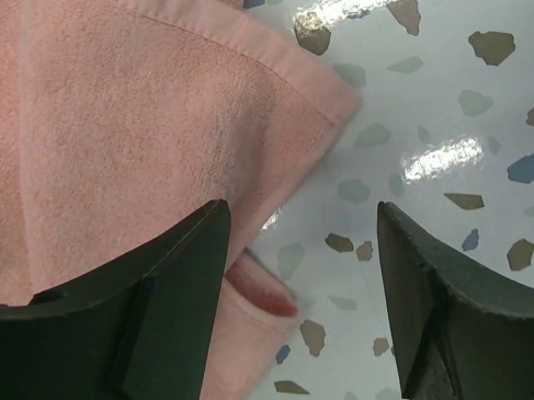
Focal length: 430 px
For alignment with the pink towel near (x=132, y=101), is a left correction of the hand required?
Yep
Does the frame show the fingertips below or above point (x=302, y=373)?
The fingertips appear above point (x=302, y=373) in the frame.
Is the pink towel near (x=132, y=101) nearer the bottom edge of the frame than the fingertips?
Nope.
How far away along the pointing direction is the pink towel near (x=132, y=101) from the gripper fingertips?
It's 4.6cm.
